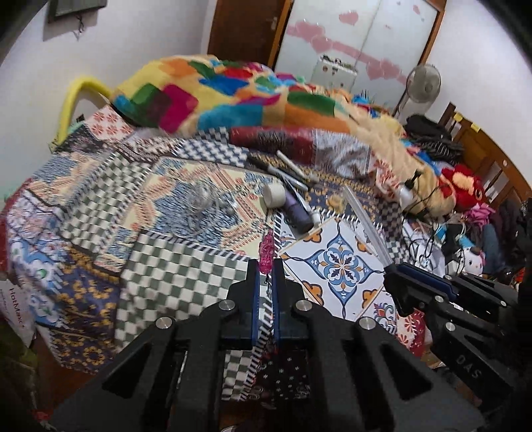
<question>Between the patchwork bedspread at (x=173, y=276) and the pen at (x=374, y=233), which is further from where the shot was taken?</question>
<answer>the patchwork bedspread</answer>
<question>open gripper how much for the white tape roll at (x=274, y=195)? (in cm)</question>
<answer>3.7 cm</answer>
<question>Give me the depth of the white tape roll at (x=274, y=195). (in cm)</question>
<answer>30.7 cm</answer>
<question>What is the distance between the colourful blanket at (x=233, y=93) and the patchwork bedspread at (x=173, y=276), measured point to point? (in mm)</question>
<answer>582 mm</answer>
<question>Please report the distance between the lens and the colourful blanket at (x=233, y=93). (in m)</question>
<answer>0.574 m</answer>
